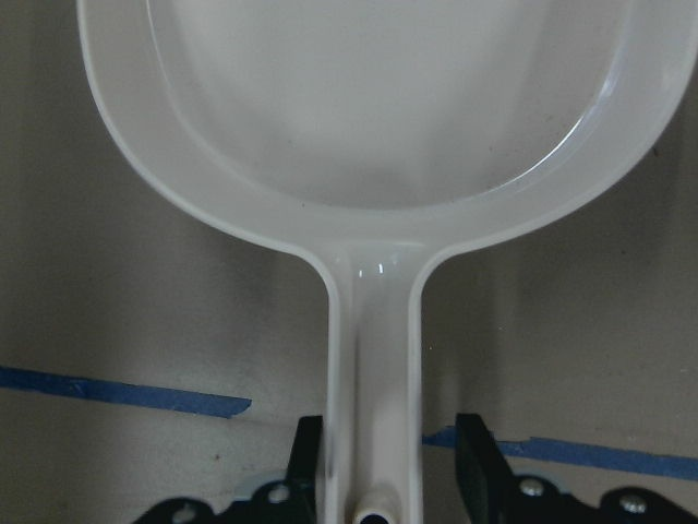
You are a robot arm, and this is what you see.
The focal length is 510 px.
Measured from the camera, the spot at pixel (556, 132) is 21.2cm away.
The distance between the lens and the spot at pixel (393, 234) is 18.3cm.
The estimated distance from the spot at pixel (409, 177) to the spot at pixel (540, 298) is 7.8cm.
Looking through the camera, the spot at pixel (540, 298) is about 22.2cm away.
The 3D distance between the spot at pixel (393, 234) and the spot at pixel (556, 132) comes to 8.9cm.
Seen from the camera, the spot at pixel (274, 297) lies at a depth of 23.1cm.
The spot at pixel (50, 104) is at a depth of 23.4cm.
